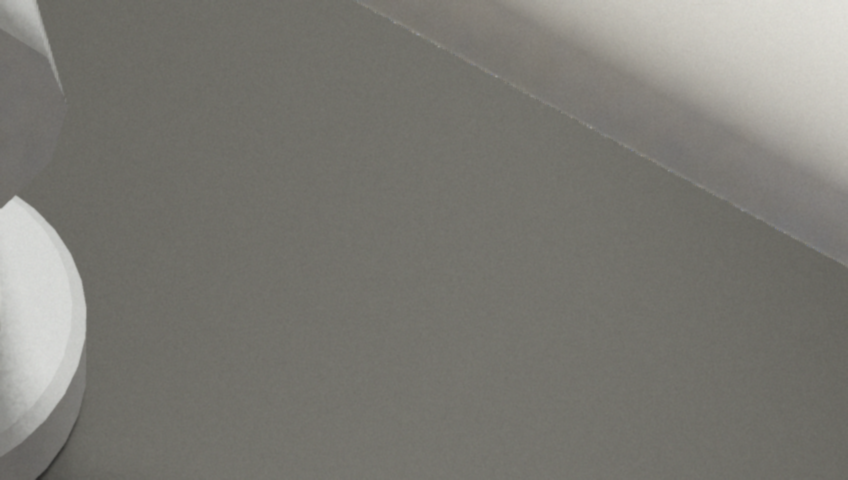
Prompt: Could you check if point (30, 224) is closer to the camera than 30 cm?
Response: No.

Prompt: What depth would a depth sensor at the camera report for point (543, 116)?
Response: 73.8 cm.

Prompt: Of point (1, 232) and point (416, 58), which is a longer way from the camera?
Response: Point (416, 58).

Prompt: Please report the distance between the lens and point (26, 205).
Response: 65.2 cm.

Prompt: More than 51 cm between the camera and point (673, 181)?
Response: Yes.

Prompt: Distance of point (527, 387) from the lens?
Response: 67.5 cm.

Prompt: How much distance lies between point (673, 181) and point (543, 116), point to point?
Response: 4.9 cm.

